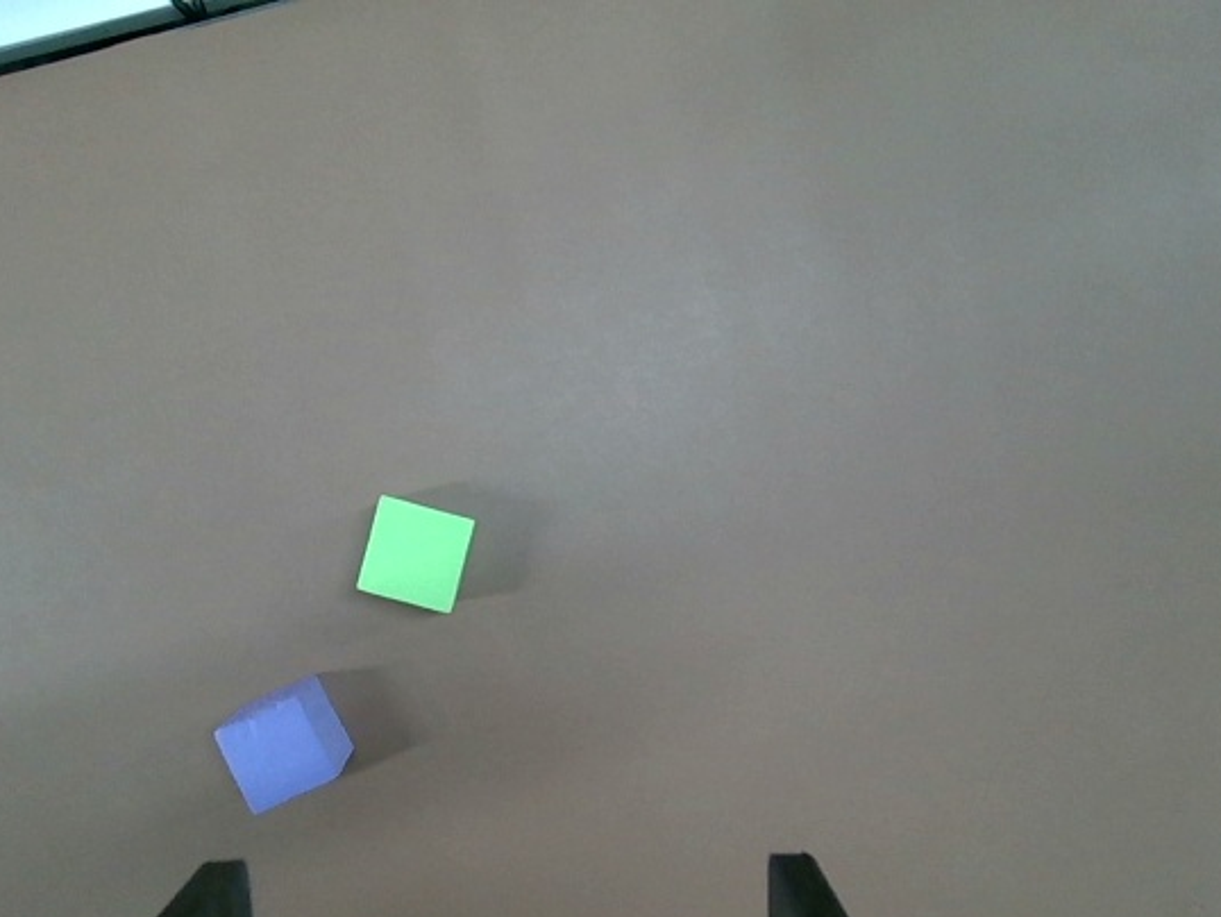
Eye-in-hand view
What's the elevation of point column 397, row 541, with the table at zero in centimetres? 5.9 cm.
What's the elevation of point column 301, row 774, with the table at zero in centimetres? 6.5 cm.
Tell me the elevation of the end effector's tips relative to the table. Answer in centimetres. 44.8 cm.
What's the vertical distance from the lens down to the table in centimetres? 60.7 cm.
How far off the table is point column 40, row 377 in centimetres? 0.0 cm.
